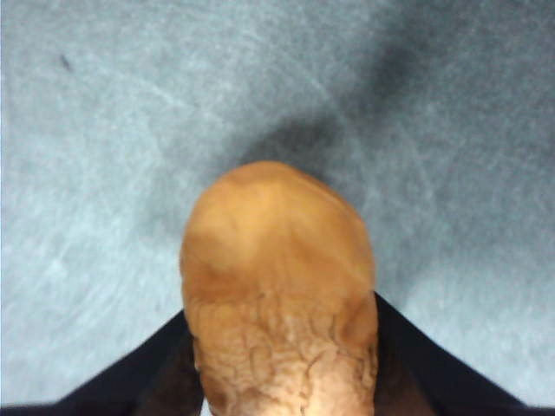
Q1. the depth at the spot at pixel (199, 230) in inches? Leave out the unit.
A1. 3.5

Q2. Assess if the spot at pixel (93, 217) is at a larger distance from the camera than the spot at pixel (371, 308). True or false?
A2. True.

Q3. What's the z-distance of the spot at pixel (84, 204) from the camera in inches? Leave out the unit.
A3. 5.2

Q4. In terms of depth, which comes first from the camera: the spot at pixel (498, 68) or the spot at pixel (318, 224)?
A4. spot at pixel (318, 224)

